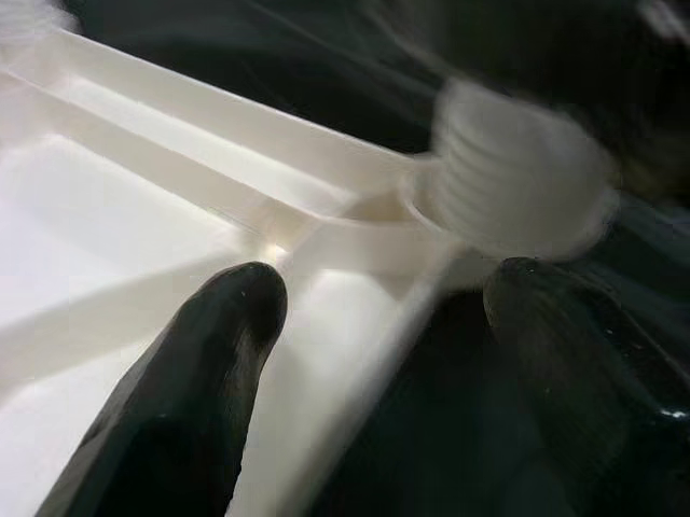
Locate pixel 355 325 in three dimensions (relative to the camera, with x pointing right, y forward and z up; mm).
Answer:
(1, 160, -24)

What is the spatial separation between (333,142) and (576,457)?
174 millimetres

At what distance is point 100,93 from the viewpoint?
28.0cm

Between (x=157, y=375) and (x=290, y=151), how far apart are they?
18.6 centimetres

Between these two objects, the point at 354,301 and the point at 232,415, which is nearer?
the point at 232,415

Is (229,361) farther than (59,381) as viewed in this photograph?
No

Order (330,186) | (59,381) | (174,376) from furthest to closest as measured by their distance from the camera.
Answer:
(330,186) → (59,381) → (174,376)

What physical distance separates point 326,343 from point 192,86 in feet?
0.593

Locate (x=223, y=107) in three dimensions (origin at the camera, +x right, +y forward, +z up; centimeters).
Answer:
(-7.3, 24.5, 8.7)

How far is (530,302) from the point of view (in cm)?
7.9

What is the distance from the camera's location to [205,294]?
0.255ft

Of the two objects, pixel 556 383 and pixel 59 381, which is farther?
pixel 59 381

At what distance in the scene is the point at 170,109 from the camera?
26.2 cm

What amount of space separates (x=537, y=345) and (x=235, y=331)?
52 millimetres

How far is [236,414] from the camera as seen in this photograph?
0.066 meters

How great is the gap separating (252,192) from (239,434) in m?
0.142

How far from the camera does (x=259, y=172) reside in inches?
9.17

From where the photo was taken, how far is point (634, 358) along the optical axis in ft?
0.202

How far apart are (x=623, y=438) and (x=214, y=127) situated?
24.9cm

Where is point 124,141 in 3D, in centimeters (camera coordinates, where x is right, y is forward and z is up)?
(-11.8, 22.3, 6.2)

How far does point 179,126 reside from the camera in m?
0.260

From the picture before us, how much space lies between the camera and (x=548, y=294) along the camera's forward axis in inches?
3.02

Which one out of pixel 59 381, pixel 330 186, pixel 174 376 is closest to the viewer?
pixel 174 376
